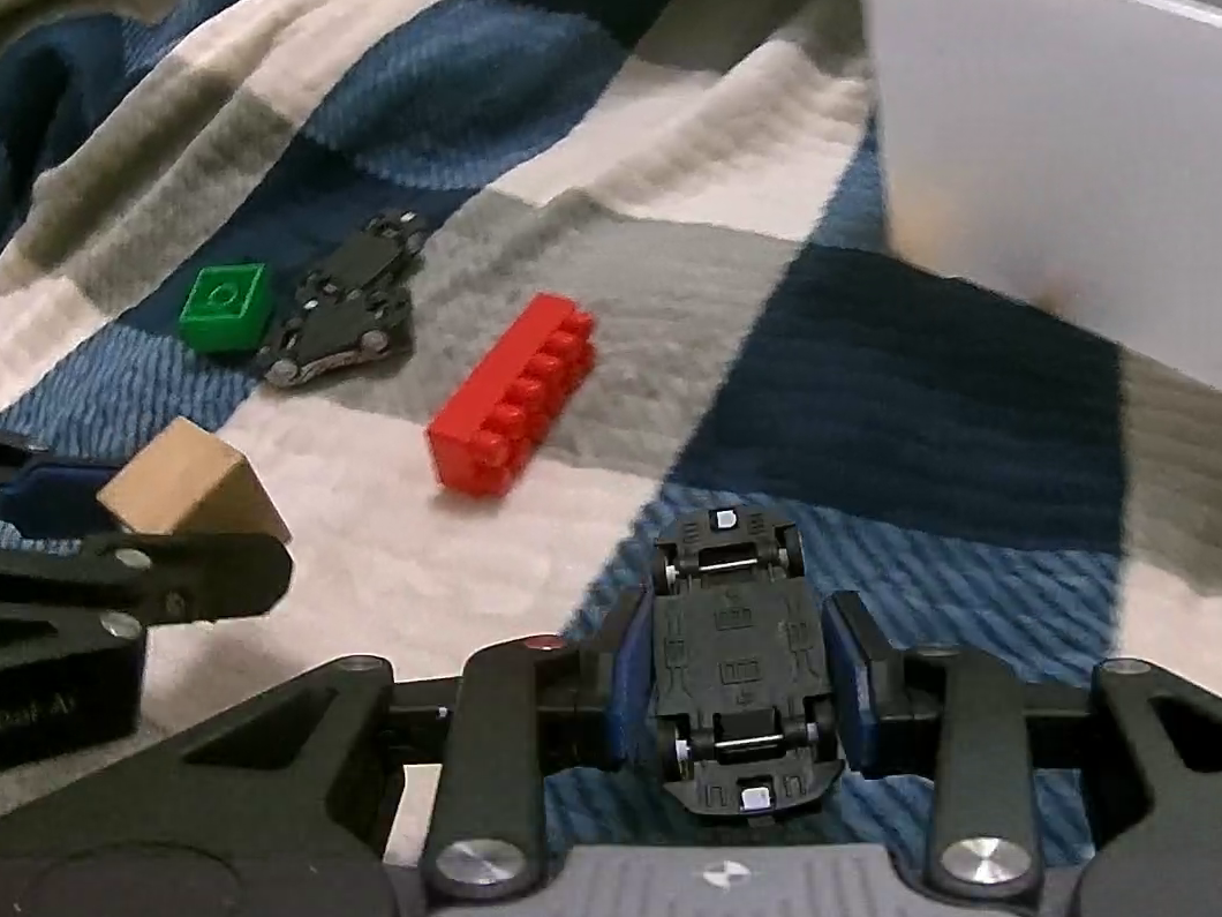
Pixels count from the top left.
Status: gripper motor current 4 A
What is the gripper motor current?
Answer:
The gripper motor current is 4 A.
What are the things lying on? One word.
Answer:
Blanket
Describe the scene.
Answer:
A black gripper holds an upside-down toy car between its two fingers, above a blue, white and grey checked blanket. A red toy brick, a green toy brick, a tan block and some dark toy car pieces lie nearby. A cloudy, whitish container stands at the upper right, and part of another black gripper shows on the left.
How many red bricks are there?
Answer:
Just one
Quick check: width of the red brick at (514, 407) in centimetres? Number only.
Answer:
3.0
